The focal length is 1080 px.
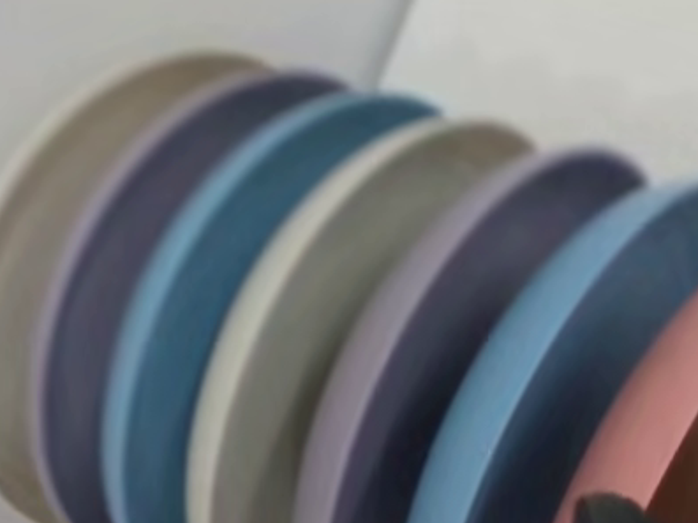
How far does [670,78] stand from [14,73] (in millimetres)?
271

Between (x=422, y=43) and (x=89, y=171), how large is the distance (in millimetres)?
205

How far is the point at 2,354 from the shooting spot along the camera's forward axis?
32.5 centimetres

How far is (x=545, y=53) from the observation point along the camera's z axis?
1.559ft

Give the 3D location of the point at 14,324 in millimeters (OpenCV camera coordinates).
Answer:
(-99, 19, 325)

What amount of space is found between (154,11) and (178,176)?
0.232ft

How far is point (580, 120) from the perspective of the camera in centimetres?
46.4

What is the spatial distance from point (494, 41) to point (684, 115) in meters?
0.089

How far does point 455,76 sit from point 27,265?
23.0 cm

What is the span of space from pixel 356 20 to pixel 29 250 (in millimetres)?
179

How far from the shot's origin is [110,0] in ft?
1.110

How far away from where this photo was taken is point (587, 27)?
0.471m

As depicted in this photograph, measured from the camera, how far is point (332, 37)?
1.410 ft

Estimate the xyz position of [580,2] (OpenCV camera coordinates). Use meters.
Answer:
(0.101, -0.113, 0.477)

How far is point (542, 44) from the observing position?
0.477 m

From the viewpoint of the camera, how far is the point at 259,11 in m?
0.393

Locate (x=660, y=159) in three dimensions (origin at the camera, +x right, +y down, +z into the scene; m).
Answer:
(0.130, -0.043, 0.453)

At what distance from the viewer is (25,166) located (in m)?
0.319

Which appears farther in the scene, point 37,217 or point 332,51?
point 332,51
